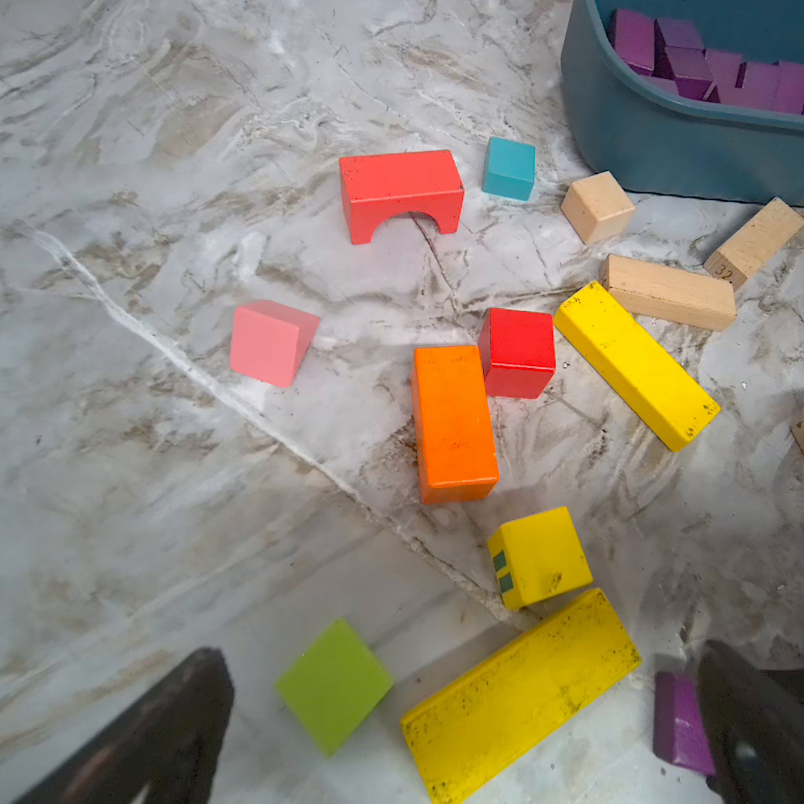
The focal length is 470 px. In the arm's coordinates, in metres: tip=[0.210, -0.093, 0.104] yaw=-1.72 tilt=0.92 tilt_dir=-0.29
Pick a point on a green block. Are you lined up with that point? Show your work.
Green block: pixel (335, 684)
Where the gripper would land, going straight down: (420, 653)
Gap right in the image ≈ -0.030 m
Gap up in the image ≈ -0.009 m
Image right, in the arm's axes = (cos(yaw), sin(yaw)) = (cos(-1.72), sin(-1.72)) = (-0.149, -0.989)
Image up, in the arm's axes = (-sin(yaw), cos(yaw)) = (0.989, -0.149)
Move = gap right × image right + gap up × image up = -0.030 × (-0.149, -0.989) + (-0.009) × (0.989, -0.149) = (-0.004, 0.031) m
Target = tip + move = (0.210, -0.093) + (-0.004, 0.031) = (0.206, -0.062) m
Distance to move = √((-0.004)² + 0.031²) = 0.031 m
Lined up (within 0.02 m)? 0.031 ≥ 0.02, so no
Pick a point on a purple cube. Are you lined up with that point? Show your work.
Purple cube: pixel (635, 28)
Where the gripper would land, going straight down: (420, 653)
Gap right in the image ≈ 0.124 m
Gap up in the image ≈ 0.347 m
Image right, in the arm's axes = (cos(yaw), sin(yaw)) = (cos(-1.72), sin(-1.72)) = (-0.149, -0.989)
Image up, in the arm's axes = (-sin(yaw), cos(yaw)) = (0.989, -0.149)
Move = gap right × image right + gap up × image up = 0.124 × (-0.149, -0.989) + 0.347 × (0.989, -0.149) = (0.325, -0.174) m
Target = tip + move = (0.210, -0.093) + (0.325, -0.174) = (0.535, -0.267) m
Distance to move = √(0.325² + (-0.174)²) = 0.369 m
Lined up (within 0.02 m)? 0.369 ≥ 0.02, so no
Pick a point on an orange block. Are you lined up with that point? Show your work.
Orange block: pixel (455, 435)
Where the gripper would land, going straight down: (420, 653)
Gap right in the image ≈ 0.007 m
Gap up in the image ≈ 0.072 m
Image right, in the arm's axes = (cos(yaw), sin(yaw)) = (cos(-1.72), sin(-1.72)) = (-0.149, -0.989)
Image up, in the arm's axes = (-sin(yaw), cos(yaw)) = (0.989, -0.149)
Move = gap right × image right + gap up × image up = 0.007 × (-0.149, -0.989) + 0.072 × (0.989, -0.149) = (0.070, -0.018) m
Target = tip + move = (0.210, -0.093) + (0.070, -0.018) = (0.280, -0.111) m
Distance to move = √(0.070² + (-0.018)²) = 0.072 m
Lined up (within 0.02 m)? 0.072 ≥ 0.02, so no
